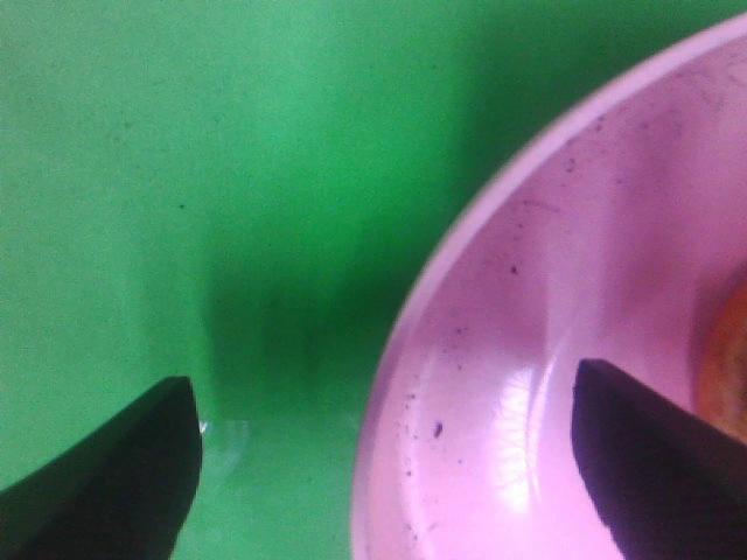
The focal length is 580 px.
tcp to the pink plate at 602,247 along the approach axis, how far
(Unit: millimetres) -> 16 millimetres
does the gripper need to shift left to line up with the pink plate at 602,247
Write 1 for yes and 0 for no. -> 0
